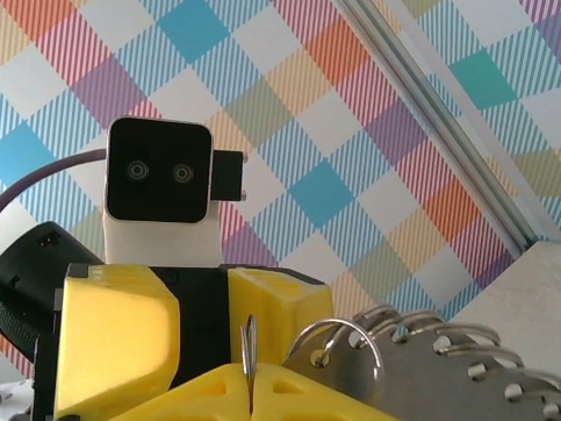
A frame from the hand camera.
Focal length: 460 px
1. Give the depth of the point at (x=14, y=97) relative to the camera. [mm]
682 millimetres
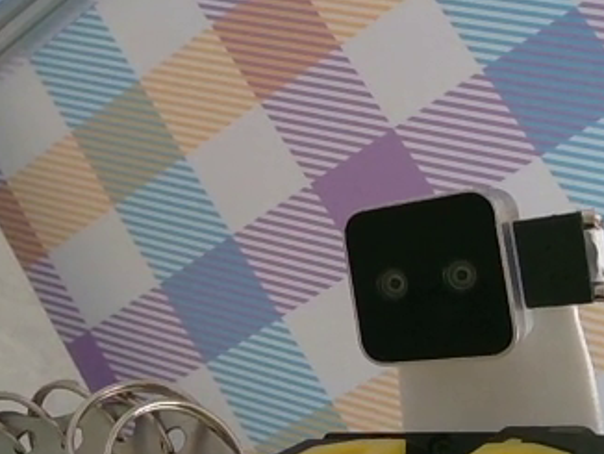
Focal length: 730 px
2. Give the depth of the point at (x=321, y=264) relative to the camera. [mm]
658 millimetres
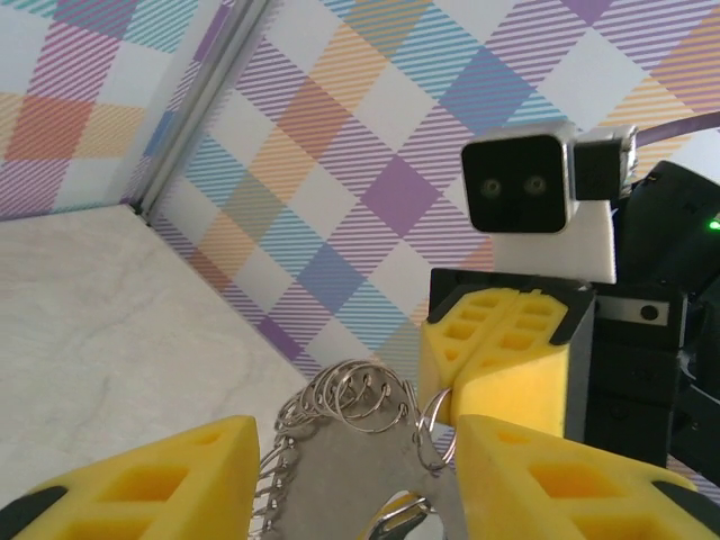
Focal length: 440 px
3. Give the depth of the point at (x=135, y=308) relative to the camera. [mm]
577 millimetres
